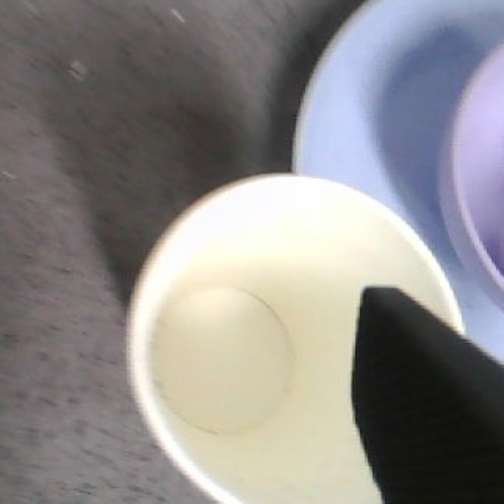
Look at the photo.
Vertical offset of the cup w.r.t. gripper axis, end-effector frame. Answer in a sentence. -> Moving 11.8 cm down aligns it.
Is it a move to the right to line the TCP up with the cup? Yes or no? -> yes
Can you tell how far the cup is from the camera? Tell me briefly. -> Looks like 31.5 cm.
